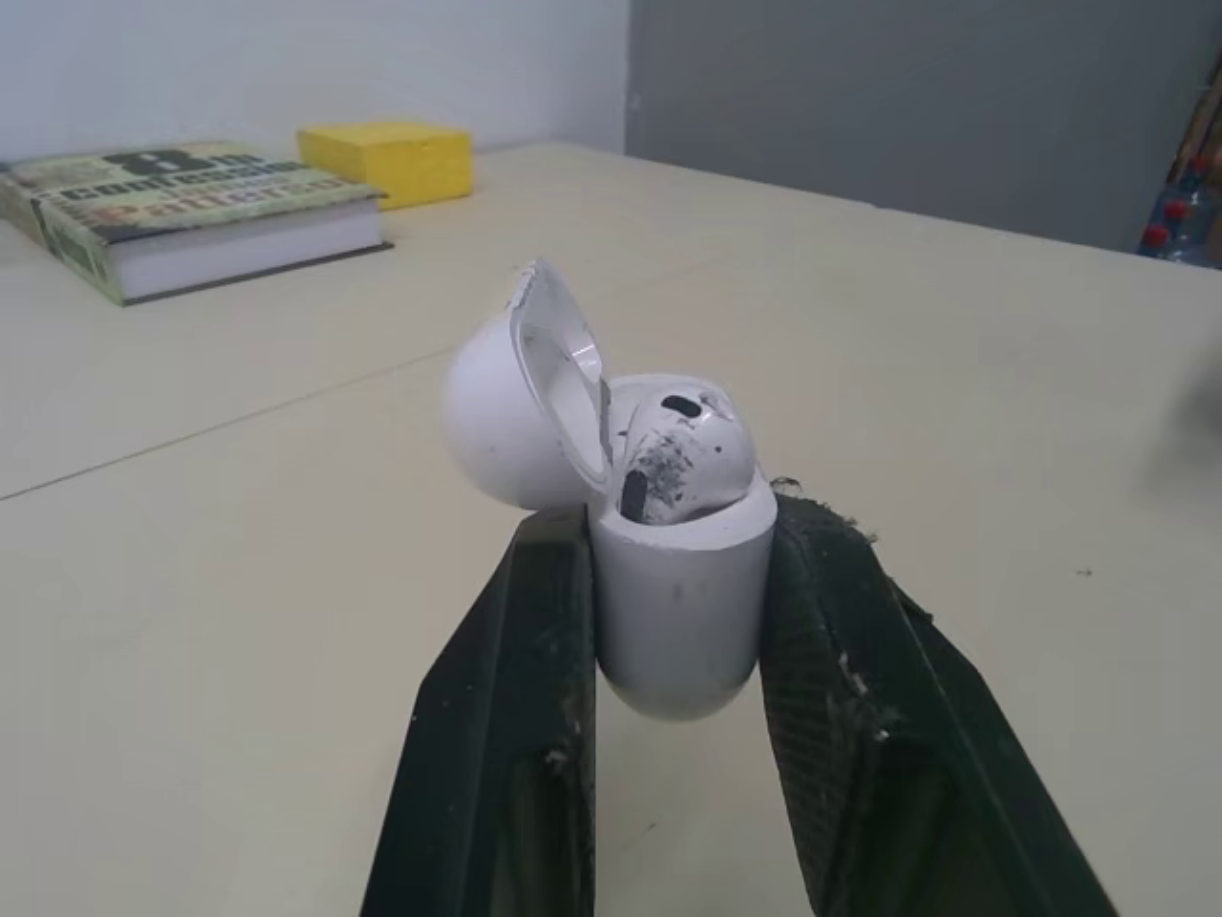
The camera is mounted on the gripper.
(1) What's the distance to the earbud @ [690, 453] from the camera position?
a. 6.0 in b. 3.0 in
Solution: b
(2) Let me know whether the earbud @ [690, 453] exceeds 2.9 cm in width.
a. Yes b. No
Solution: b
